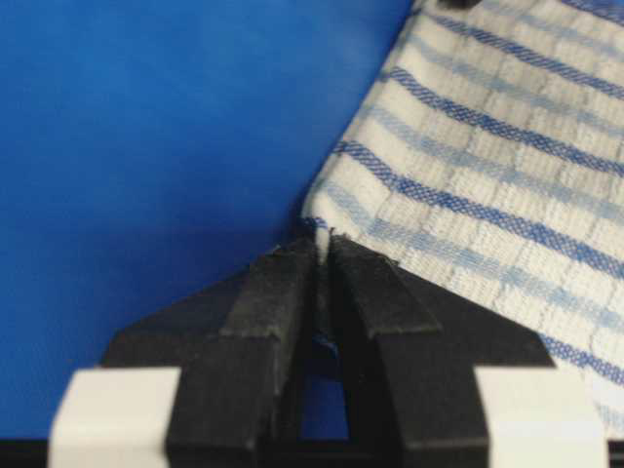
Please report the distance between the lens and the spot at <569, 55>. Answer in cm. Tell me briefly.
That's 18.6 cm.
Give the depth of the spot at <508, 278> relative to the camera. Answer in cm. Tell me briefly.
About 16.6 cm from the camera.
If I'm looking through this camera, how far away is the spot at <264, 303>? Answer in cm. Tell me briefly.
I'd say 9.5 cm.
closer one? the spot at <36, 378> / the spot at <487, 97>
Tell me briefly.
The spot at <36, 378> is nearer.
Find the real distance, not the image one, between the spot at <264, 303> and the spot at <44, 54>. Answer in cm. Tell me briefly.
Somewhere around 12.0 cm.
